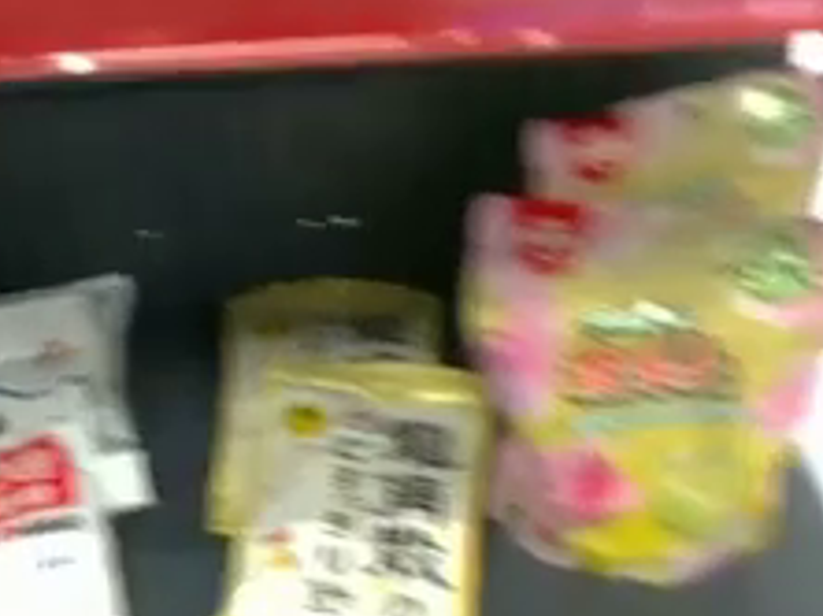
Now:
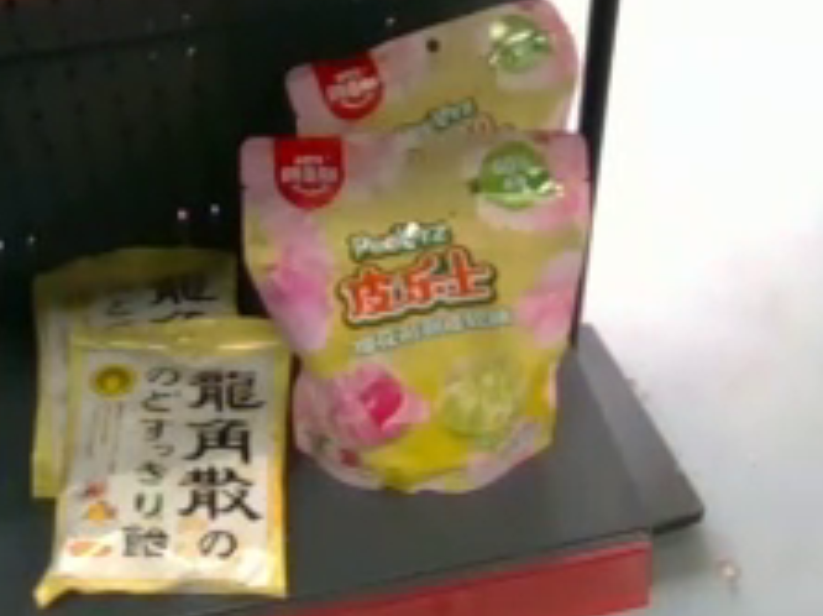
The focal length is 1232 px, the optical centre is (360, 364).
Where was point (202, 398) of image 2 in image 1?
[399, 451]
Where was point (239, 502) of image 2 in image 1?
[431, 569]
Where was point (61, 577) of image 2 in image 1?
out of view
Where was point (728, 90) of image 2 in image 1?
out of view
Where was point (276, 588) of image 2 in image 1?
out of view
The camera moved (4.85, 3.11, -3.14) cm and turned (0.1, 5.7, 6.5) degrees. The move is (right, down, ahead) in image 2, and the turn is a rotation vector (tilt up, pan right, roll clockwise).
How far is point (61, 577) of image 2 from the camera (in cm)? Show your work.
In image 1: out of view, so can't triangulate
Depth by eye ≈ 65.0 cm
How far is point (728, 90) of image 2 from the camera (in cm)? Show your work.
In image 1: out of view, so can't triangulate
Depth by eye ≈ 181.6 cm
